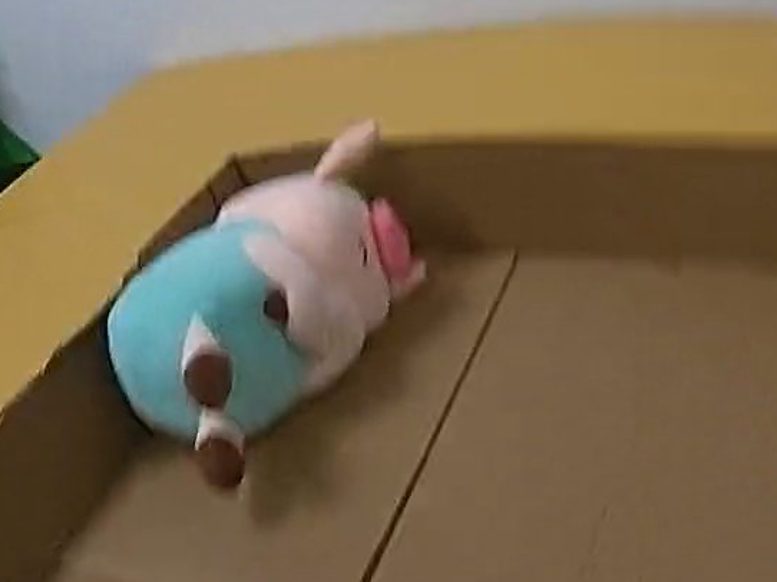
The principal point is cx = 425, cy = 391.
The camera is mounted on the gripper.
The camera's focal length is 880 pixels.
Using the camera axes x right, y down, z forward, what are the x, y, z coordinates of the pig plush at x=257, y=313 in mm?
(-81, -47, 401)
